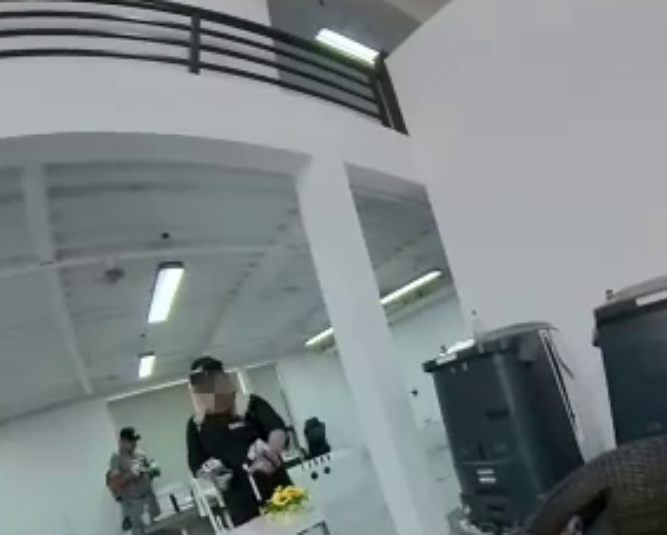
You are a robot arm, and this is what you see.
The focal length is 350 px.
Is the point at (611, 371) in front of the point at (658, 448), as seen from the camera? no
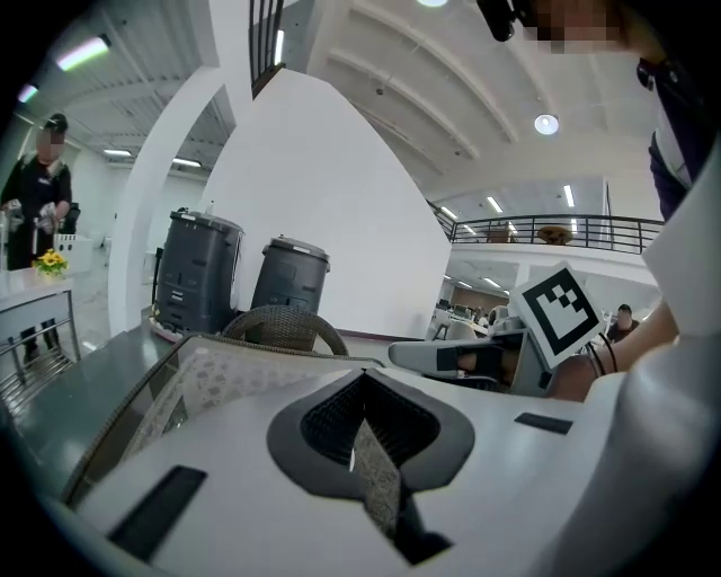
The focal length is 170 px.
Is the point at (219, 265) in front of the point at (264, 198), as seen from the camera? yes
